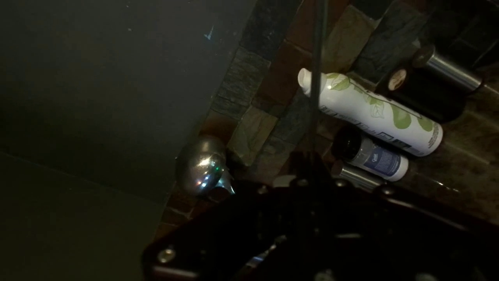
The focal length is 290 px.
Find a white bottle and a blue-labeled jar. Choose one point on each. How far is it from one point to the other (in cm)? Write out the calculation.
White bottle: pixel (378, 111), depth ≈ 35.5 cm
Blue-labeled jar: pixel (380, 160), depth ≈ 40.0 cm
Gap across the image ≈ 6.8 cm
Depth gap = 40.0 - 35.5 = 4.5 cm
Distance = sqrt(gap across the image^2 + depth gap^2) = sqrt(6.8^2 + 4.5^2) = 8.2 cm
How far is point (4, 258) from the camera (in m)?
0.372
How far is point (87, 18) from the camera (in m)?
0.368
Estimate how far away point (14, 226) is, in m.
0.405
